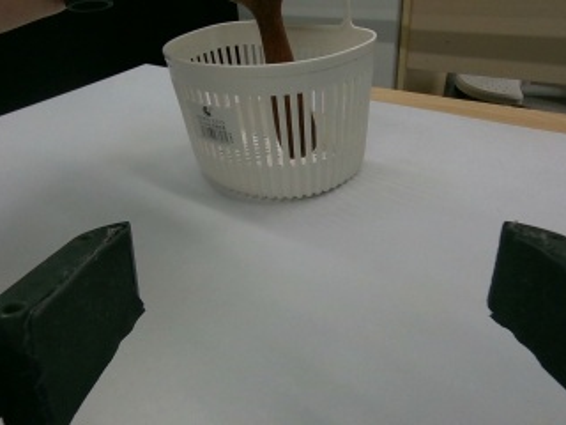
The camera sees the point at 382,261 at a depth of 23.0 cm.
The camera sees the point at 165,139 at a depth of 39.9 cm.
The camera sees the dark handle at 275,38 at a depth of 27.1 cm.
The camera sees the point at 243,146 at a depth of 26.1 cm.
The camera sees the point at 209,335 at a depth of 19.7 cm.
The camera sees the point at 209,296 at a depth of 21.9 cm.
